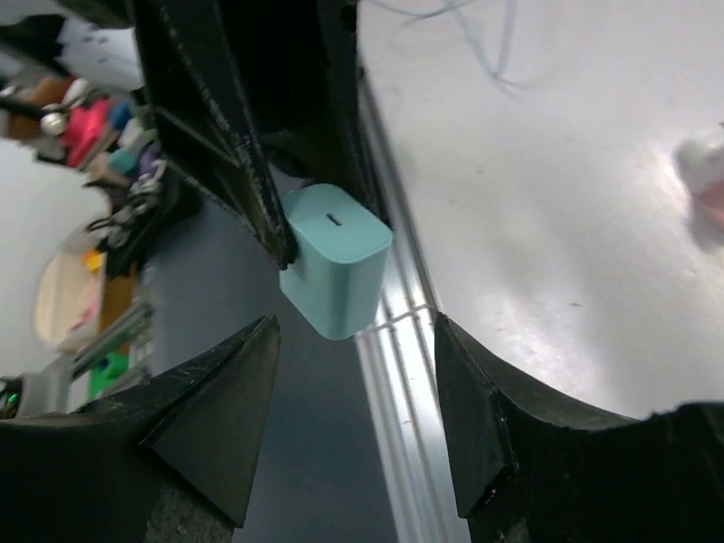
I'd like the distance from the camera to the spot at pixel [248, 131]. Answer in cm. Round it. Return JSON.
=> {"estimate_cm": 15}
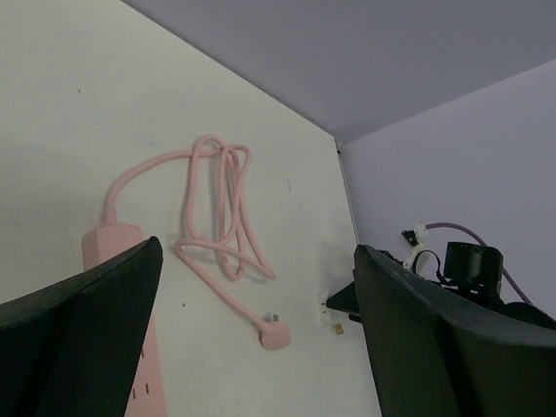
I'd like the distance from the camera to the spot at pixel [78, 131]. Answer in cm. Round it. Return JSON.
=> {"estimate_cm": 35}
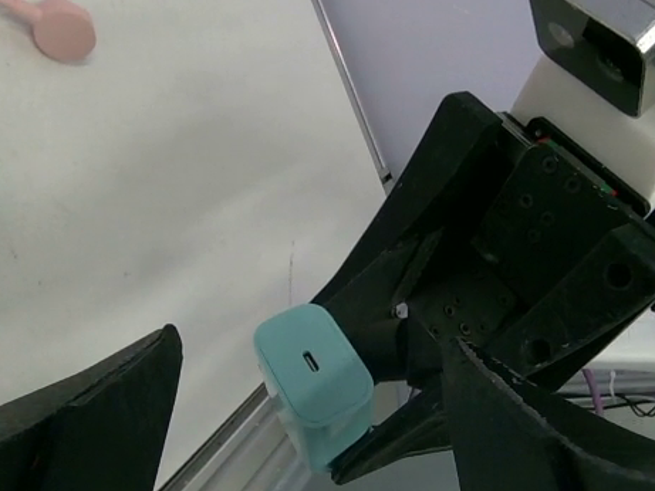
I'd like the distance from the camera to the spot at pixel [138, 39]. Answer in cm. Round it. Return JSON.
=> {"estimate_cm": 44}
